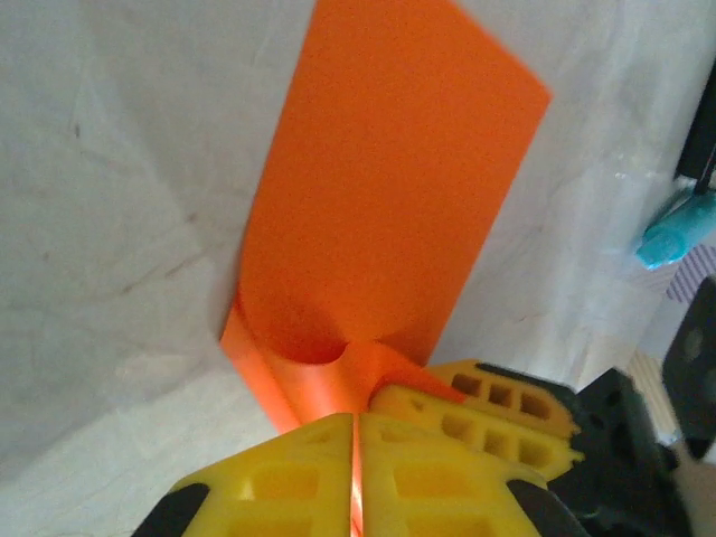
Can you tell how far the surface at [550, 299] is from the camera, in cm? 26.1 cm
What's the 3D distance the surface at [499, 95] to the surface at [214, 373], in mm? 123 mm
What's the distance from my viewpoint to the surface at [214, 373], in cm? 10.8 cm
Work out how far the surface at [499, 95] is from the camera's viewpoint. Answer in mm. 145 mm
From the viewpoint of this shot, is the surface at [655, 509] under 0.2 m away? yes
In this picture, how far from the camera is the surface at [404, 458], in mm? 71 mm
